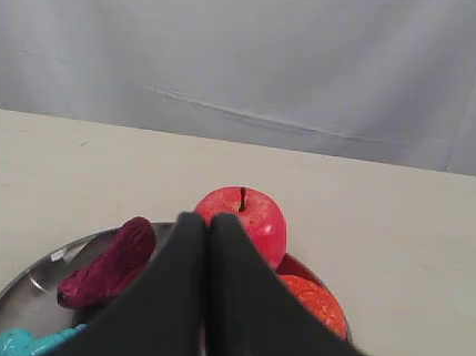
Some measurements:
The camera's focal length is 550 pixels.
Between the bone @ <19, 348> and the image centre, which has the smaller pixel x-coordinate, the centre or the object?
the object
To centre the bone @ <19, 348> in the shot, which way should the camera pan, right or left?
left
